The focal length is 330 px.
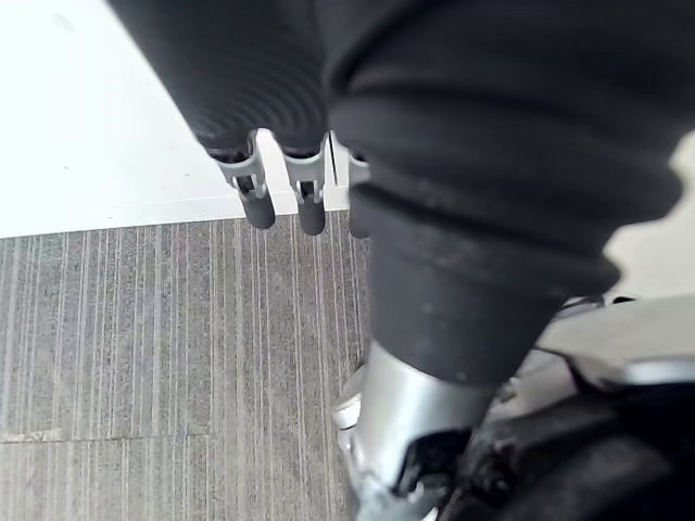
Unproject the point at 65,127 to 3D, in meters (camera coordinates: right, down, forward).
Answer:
(-0.337, -0.163, 0.376)

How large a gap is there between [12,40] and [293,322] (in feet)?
1.551

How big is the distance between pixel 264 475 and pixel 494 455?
58.0 centimetres

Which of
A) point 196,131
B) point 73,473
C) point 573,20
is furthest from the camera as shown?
point 73,473

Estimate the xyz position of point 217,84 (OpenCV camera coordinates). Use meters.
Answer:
(-0.038, -0.050, 0.089)

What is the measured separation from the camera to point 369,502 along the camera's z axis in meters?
0.088

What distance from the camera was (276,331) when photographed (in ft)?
1.938

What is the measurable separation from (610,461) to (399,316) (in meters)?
0.066

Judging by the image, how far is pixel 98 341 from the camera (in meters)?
0.582

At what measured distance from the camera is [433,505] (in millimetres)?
90

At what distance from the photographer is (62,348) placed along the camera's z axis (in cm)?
57.8

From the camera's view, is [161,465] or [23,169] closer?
[23,169]

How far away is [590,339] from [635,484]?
45 mm

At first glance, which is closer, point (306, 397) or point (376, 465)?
point (376, 465)

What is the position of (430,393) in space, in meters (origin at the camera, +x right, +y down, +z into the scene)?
(0.015, 0.025, 0.066)

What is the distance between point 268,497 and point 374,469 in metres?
0.593

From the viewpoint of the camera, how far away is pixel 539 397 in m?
0.097

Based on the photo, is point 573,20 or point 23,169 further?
point 23,169

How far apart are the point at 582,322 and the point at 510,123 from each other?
108mm

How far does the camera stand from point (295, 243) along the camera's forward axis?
24.35 inches

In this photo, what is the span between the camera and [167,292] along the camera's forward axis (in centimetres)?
59.9

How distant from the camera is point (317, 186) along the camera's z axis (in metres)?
0.211

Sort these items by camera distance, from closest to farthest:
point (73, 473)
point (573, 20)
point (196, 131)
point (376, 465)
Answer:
point (573, 20)
point (376, 465)
point (196, 131)
point (73, 473)
